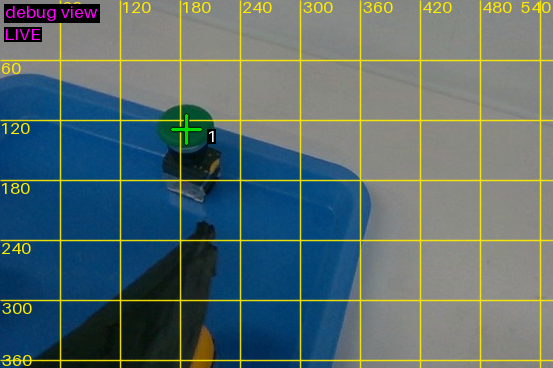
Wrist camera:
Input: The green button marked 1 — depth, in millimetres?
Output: approximately 318 mm
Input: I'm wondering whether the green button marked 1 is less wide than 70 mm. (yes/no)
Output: yes
